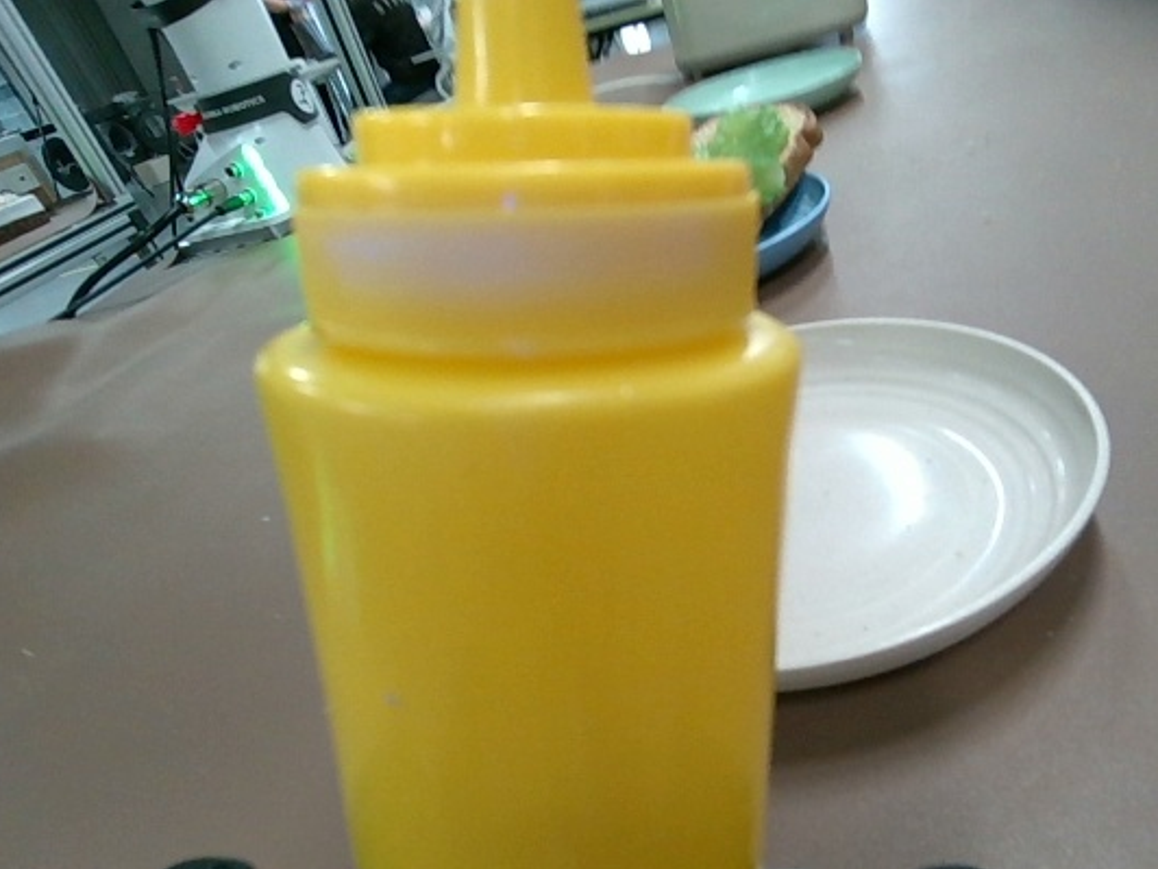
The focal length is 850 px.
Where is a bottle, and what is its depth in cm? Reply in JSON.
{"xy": [527, 406], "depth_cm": 6.0}
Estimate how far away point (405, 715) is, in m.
0.070
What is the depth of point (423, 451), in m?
0.060
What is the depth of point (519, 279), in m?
0.061
